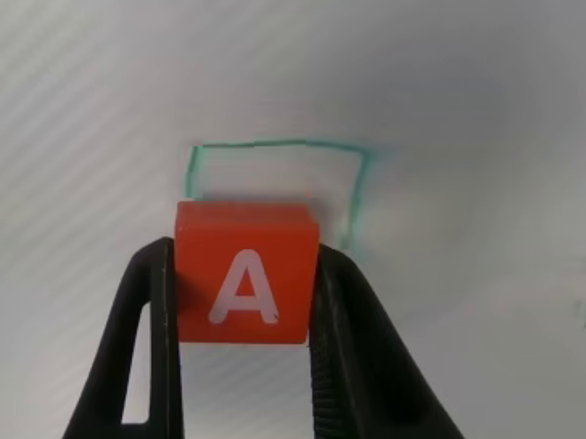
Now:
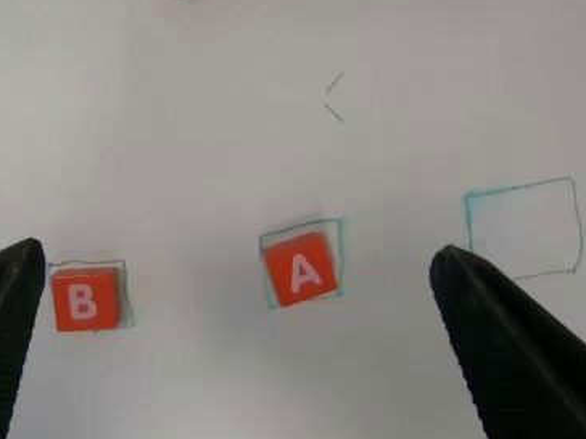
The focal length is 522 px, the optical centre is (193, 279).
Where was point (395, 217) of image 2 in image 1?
[482, 172]
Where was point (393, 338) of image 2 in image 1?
hidden
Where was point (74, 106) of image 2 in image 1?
out of view
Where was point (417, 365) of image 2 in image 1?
hidden
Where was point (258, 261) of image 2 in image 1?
[181, 196]
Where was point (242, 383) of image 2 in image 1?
hidden
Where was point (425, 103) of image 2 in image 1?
out of view
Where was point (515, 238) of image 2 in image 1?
out of view
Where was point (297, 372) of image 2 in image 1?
[213, 399]
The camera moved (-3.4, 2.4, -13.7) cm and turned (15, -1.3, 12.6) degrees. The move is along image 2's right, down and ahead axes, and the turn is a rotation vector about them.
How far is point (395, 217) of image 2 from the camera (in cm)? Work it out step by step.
Same point in image 1: (482, 172)
Lens distortion: small
Without the rotation = (482, 172) rotated by (-15, 1.3, -12.6) degrees = (472, 248)
Shift in x = 472 - 395 = 77 px
Pixels from centre = 472 - 193 = 279 px
Depth = (focal length · move right - pixels from centre · move ahead) / shift = (522 · (-3.4) - 279 · (-13.7)) / 77 = (-1774.8 - (-3822.3)) / 77 = 2047.5 / 77 = 26.6 cm
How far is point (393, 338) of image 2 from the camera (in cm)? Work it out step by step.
Same point in image 1: hidden, so can't triangulate
Depth by eye ≈ 27.8 cm
